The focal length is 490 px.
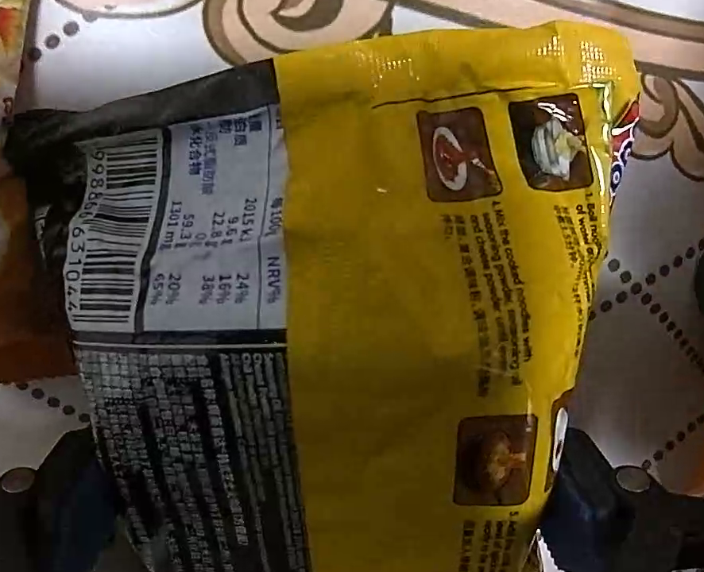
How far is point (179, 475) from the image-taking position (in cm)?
7.3

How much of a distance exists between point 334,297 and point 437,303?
0.050 ft

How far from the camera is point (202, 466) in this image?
0.239 ft

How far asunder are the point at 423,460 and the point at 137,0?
0.355ft

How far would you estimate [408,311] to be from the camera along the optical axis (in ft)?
0.234

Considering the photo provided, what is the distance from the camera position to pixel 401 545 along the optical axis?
72 millimetres

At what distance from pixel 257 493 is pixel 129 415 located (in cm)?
2.4

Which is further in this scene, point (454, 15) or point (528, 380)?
point (454, 15)

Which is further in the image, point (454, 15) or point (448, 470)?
point (454, 15)

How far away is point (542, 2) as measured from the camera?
0.312 ft

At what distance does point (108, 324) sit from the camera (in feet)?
0.233

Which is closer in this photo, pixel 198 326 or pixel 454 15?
pixel 198 326

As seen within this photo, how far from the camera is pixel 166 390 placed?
2.78 inches

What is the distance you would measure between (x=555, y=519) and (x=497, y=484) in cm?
1.9

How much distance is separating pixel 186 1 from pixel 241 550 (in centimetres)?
11.1

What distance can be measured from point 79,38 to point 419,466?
0.112 m

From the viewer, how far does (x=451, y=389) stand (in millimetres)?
70

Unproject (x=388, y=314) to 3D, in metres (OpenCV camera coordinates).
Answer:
(0.005, 0.004, 0.071)

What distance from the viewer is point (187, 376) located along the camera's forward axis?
7.0 centimetres

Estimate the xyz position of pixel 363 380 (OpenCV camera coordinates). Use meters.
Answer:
(0.002, 0.014, 0.070)

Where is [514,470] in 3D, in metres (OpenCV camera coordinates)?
(0.025, 0.029, 0.069)
